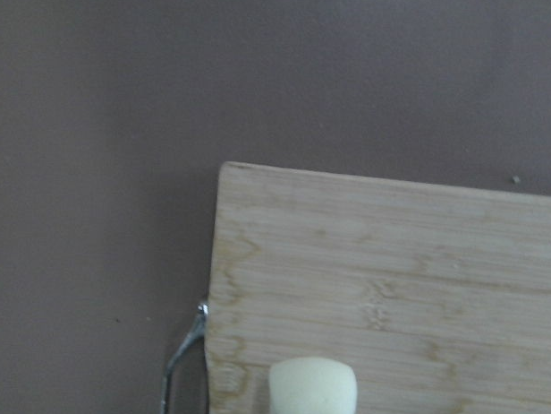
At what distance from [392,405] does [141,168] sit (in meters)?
0.15

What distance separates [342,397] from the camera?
0.14 m

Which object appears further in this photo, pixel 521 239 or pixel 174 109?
pixel 174 109

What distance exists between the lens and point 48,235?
0.20m

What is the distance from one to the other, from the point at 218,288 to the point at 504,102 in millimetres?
152

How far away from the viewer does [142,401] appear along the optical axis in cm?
20.2

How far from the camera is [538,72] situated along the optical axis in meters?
0.18

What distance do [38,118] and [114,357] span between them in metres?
0.12

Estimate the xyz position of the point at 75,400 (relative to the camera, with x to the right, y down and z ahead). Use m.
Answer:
(-0.099, 0.096, 0.204)

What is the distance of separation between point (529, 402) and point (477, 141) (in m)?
0.12

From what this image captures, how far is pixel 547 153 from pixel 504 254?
5.4 centimetres

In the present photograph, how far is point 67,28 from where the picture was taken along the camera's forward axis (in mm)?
192

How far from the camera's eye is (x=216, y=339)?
178mm

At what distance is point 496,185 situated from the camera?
7.41 inches

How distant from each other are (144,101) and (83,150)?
37 mm

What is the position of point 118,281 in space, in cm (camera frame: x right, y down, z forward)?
(-7.6, 3.6, 19.9)

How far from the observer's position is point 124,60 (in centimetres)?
19.2

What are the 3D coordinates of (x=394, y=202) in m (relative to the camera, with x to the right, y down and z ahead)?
(0.050, -0.002, 0.172)

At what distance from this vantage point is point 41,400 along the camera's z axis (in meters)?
0.20

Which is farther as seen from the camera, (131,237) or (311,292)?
(131,237)

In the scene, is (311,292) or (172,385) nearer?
(311,292)
